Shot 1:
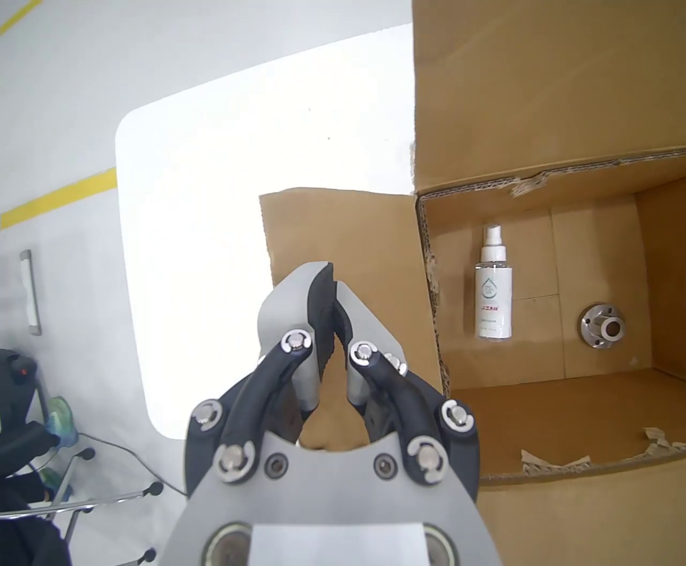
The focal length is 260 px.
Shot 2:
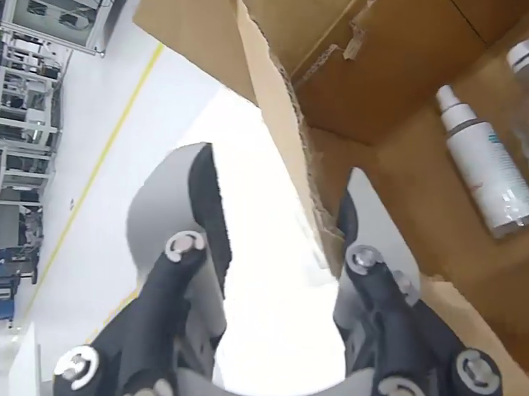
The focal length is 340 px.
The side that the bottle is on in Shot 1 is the right.
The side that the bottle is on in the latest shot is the right.
